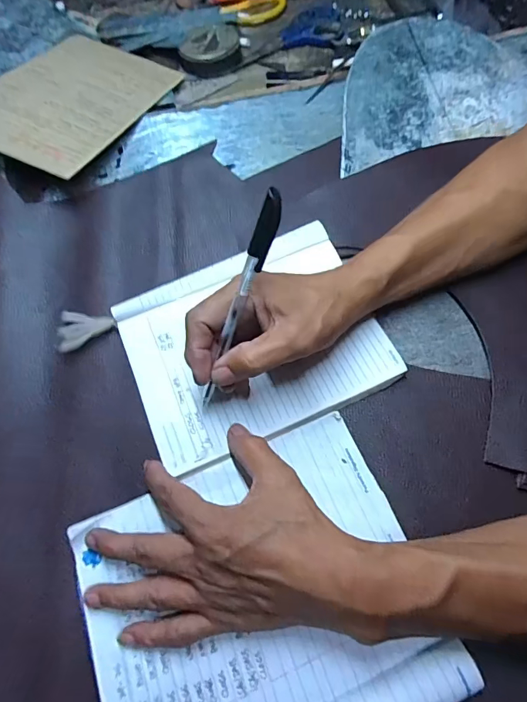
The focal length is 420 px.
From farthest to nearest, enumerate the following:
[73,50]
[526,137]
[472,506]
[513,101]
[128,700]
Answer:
1. [73,50]
2. [513,101]
3. [526,137]
4. [472,506]
5. [128,700]

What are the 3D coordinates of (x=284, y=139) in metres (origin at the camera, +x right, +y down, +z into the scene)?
(0.023, -0.227, 0.445)

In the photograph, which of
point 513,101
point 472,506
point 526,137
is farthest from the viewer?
point 513,101

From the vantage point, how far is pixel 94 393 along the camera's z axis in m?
0.334

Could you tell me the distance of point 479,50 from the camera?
0.442m

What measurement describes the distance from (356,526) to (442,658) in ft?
0.282

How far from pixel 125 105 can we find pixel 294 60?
22.5cm

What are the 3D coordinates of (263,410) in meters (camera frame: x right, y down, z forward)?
(0.001, 0.046, 0.320)

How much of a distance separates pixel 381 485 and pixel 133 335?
22.8 cm

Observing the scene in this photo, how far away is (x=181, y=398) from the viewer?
326 mm

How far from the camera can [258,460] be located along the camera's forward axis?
0.274m

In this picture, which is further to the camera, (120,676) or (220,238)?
(220,238)

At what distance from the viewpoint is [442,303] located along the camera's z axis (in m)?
0.357

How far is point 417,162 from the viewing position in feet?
1.352

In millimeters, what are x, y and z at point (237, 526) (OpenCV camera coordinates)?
(-15, 103, 243)

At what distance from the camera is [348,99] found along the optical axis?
433 mm

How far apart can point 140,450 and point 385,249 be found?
0.237 m

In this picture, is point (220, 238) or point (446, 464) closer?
point (446, 464)

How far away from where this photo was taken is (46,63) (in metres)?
0.478

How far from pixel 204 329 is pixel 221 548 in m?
0.132

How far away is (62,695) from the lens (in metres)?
0.256

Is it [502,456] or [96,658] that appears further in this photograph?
[502,456]

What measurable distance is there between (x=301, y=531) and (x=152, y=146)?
0.412m
